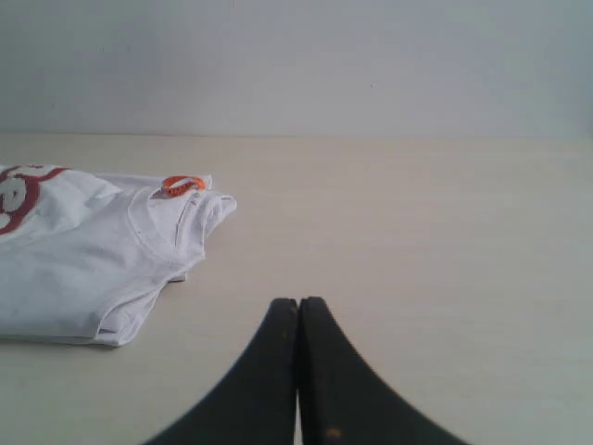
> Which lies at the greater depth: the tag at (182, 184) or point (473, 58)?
Point (473, 58)
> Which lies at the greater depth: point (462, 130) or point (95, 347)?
Point (462, 130)
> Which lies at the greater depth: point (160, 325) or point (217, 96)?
Point (217, 96)
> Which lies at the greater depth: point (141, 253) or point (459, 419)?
Point (141, 253)
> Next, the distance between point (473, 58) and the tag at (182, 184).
0.419 m
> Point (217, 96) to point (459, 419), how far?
0.516 m
